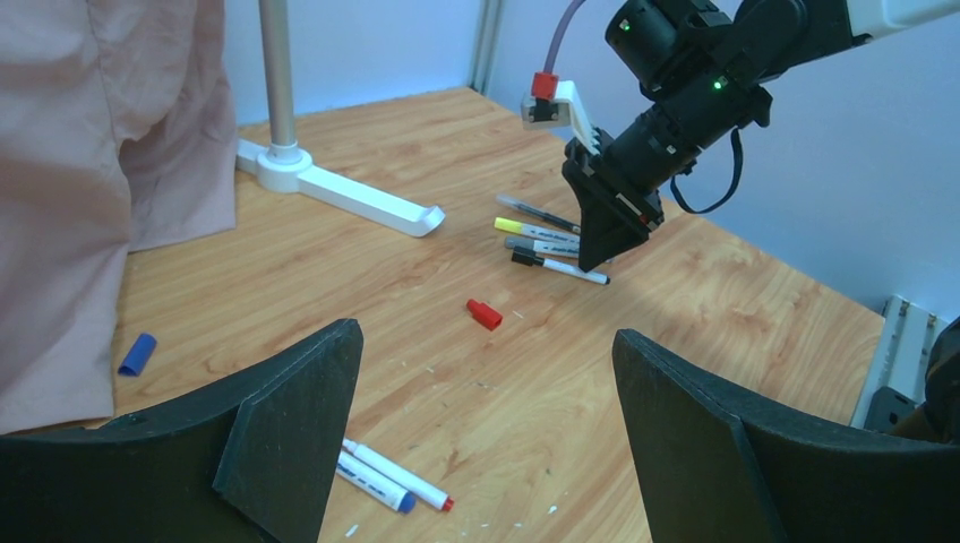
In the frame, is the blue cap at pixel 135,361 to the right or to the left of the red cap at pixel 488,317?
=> left
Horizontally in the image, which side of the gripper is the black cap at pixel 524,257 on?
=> right
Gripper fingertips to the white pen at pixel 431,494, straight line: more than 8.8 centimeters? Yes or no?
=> Yes
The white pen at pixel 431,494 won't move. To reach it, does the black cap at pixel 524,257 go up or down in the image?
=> down
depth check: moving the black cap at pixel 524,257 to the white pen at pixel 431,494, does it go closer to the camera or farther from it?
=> closer
